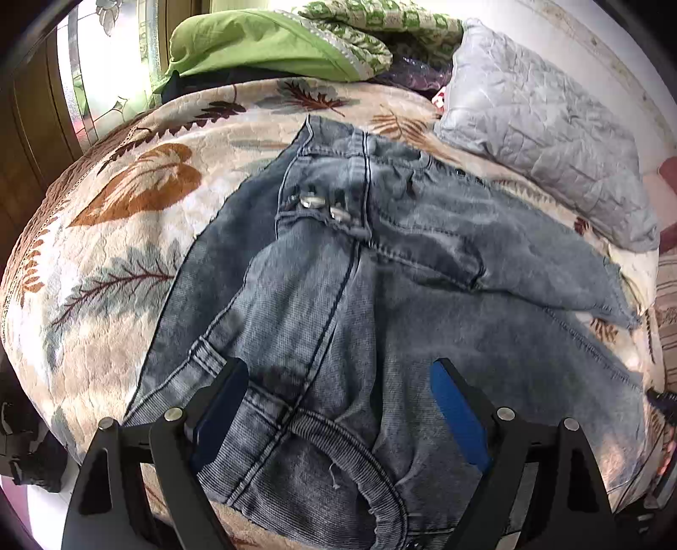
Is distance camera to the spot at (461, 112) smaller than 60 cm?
yes

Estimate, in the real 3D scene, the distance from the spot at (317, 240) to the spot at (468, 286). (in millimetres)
108 mm

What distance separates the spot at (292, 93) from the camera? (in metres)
0.339 m

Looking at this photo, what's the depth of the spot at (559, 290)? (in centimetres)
18.4 cm

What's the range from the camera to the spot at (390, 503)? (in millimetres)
90 mm

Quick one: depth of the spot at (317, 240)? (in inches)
6.2 in

